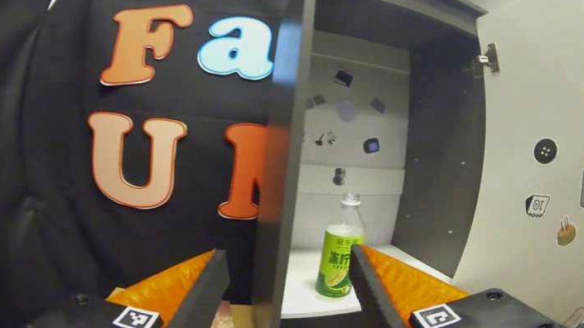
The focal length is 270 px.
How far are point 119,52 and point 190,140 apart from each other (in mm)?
395

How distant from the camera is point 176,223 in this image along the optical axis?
2.306 ft

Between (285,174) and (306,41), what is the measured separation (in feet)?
0.63

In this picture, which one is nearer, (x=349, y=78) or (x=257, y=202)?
(x=349, y=78)

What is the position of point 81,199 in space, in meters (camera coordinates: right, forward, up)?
(-0.688, 0.664, -0.162)

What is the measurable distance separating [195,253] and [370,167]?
57.2 cm

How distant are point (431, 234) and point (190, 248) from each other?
2.128ft

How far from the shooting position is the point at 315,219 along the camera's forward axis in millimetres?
615

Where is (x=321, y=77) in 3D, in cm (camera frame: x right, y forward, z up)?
(7.4, 60.9, 23.8)

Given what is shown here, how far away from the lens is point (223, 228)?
0.72m

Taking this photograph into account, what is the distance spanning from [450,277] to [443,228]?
12.8 cm

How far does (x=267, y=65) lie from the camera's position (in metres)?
0.73

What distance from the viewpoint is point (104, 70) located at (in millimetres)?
608

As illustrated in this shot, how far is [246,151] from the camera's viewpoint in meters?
0.70

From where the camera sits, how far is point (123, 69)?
0.63 meters

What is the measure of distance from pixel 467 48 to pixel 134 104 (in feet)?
2.88

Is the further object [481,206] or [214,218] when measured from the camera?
[214,218]

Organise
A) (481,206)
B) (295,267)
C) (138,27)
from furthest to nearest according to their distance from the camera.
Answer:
(138,27), (295,267), (481,206)

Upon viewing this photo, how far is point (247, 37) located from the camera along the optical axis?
707 millimetres

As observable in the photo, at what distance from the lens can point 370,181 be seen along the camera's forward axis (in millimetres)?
631

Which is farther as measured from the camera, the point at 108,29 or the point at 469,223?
the point at 108,29

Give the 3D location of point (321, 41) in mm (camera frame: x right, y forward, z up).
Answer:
(78, 599, 348)

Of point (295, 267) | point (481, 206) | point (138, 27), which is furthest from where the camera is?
point (138, 27)
